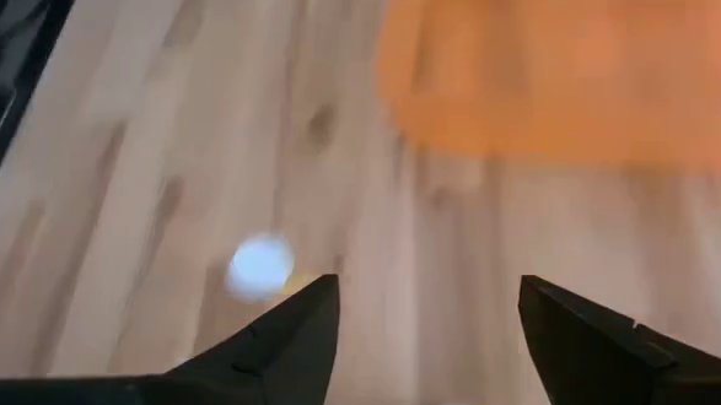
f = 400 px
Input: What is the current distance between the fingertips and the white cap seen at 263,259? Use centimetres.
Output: 16.8
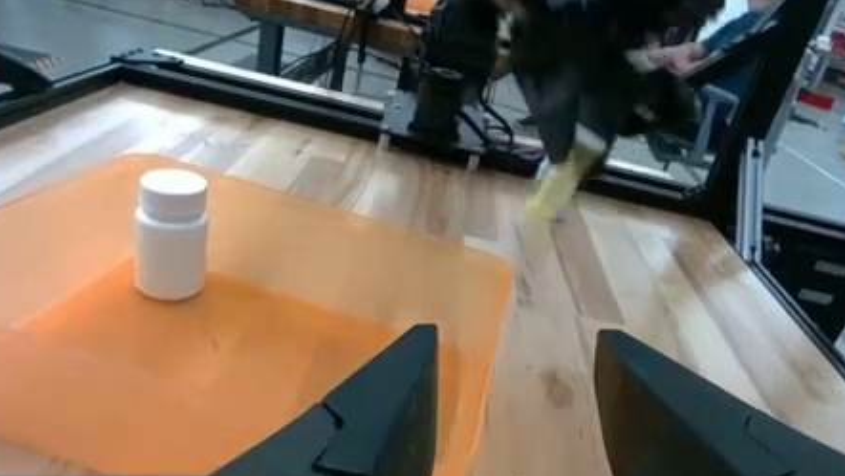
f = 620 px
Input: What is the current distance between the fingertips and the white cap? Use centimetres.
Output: 30.5
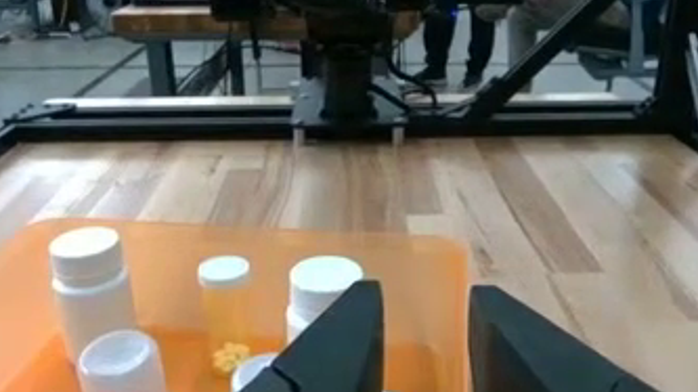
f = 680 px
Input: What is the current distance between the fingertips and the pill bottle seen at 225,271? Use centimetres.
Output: 26.4
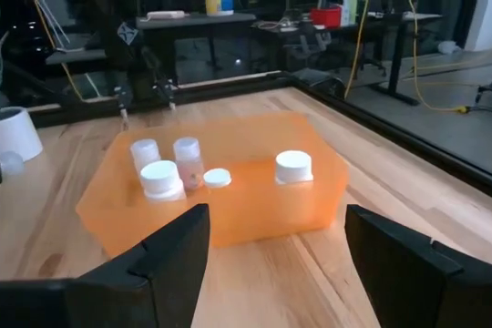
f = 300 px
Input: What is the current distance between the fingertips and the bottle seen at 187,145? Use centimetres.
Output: 26.4
